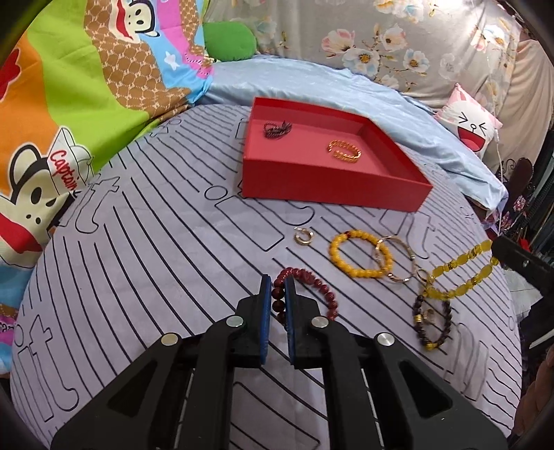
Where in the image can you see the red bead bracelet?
[312, 282]

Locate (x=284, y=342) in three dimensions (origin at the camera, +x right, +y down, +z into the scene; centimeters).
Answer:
(0.5, 8.5, 13.8)

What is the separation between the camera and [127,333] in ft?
0.381

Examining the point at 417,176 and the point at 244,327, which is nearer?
the point at 244,327

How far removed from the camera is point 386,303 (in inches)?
6.62

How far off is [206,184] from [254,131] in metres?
0.159

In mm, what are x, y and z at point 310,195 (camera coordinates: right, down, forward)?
(36, -32, 228)

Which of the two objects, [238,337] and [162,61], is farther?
[162,61]

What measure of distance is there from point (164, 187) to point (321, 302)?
0.679ft

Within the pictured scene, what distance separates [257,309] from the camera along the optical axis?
0.278 feet

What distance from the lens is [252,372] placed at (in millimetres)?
119

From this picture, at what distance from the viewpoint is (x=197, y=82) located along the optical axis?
1.386 feet

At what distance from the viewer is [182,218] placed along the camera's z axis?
0.197 metres

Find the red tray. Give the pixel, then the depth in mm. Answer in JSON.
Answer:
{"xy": [332, 189], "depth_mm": 221}

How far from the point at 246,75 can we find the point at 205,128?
359 mm

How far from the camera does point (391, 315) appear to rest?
0.524 ft

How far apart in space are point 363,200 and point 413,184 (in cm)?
6.9

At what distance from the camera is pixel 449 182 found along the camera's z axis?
380 millimetres

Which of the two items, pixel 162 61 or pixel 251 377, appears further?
pixel 162 61
